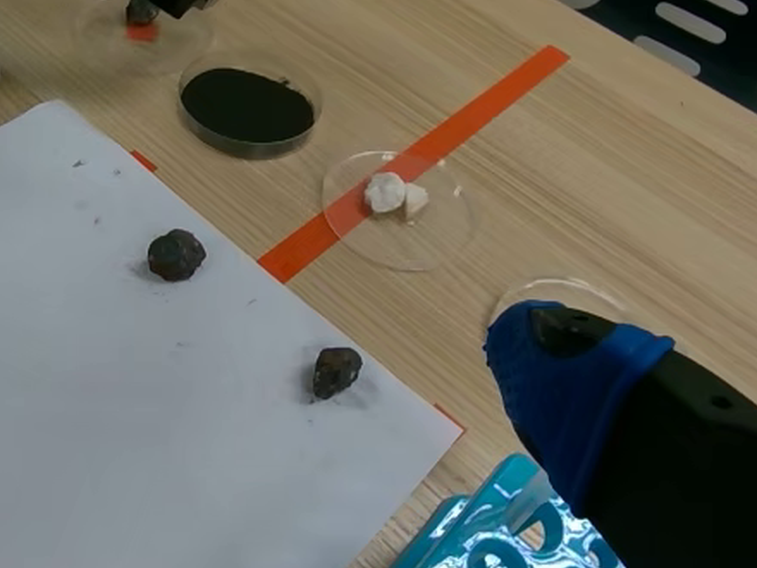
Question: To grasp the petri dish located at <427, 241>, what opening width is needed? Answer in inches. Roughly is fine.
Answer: 4 inches

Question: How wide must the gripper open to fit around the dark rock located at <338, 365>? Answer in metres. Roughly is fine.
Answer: 0.02 metres

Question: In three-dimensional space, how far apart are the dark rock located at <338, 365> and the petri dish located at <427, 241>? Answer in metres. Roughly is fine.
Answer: 0.11 metres

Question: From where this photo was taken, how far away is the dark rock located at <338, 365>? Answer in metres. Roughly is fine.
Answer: 0.30 metres

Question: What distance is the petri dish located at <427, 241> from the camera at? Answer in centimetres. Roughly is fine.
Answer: 38 centimetres

